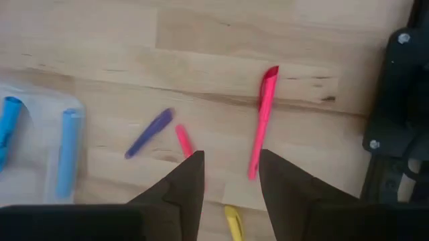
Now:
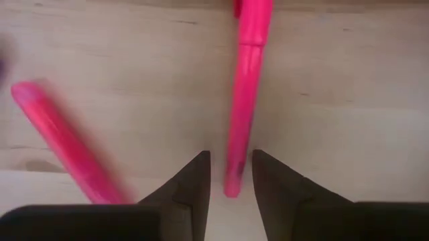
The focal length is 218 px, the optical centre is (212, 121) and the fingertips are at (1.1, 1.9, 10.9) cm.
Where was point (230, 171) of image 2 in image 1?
[251, 167]
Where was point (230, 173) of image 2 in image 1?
[251, 168]
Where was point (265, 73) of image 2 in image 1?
[268, 130]
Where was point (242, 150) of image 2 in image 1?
[257, 159]
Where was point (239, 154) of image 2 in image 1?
[256, 161]
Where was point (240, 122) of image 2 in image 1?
[257, 146]
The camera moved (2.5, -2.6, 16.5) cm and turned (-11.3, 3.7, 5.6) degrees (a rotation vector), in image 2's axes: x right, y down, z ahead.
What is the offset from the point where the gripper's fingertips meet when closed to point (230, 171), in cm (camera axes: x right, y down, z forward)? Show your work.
In image 1: (251, 167)
Lens distortion: small
With the camera's turn undone = (251, 167) rotated by (11.3, -3.7, -5.6) degrees = (238, 120)
Disparity in y = 120 - 171 = -51 px
Pixels from centre = 120 - 121 = -1 px
Depth = (focal length × move down - pixels from centre × move ahead) / disparity = (218 × (-2.6) - (-1) × 16.5) / (-51) = (-566.8 - (-16.5)) / (-51) = -550.3 / (-51) = 10.8 cm
Right of the camera = (x - centre x) × depth / focal length = (230 - 212) × 10.8 / 218 = 0.9 cm
Down from the camera = (y - centre y) × depth / focal length = (171 - 121) × 10.8 / 218 = 2.5 cm
Offset = (right, down, depth) - fingertips = (0.9, 2.5, 10.8) - (1.1, 1.9, 10.9) = (-0.2, 0.6, -0.1) cm
Would the fingertips close on that exact spot? yes
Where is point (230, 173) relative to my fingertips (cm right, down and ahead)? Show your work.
In image 1: (251, 168)
Lens distortion: small
With the camera's turn undone = (251, 168) rotated by (11.3, -3.7, -5.6) degrees = (238, 121)
Disparity in y = 121 - 173 = -52 px
Pixels from centre = 121 - 121 = 0 px
Depth = (focal length × move down - pixels from centre × move ahead) / disparity = (218 × (-2.6) - 0 × 16.5) / (-52) = (-566.8 - 0) / (-52) = -566.8 / (-52) = 10.9 cm
Right of the camera = (x - centre x) × depth / focal length = (230 - 212) × 10.9 / 218 = 0.9 cm
Down from the camera = (y - centre y) × depth / focal length = (173 - 121) × 10.9 / 218 = 2.6 cm
Offset = (right, down, depth) - fingertips = (0.9, 2.6, 10.9) - (1.1, 1.9, 10.9) = (-0.2, 0.7, 0.0) cm
Would the fingertips close on that exact spot? yes
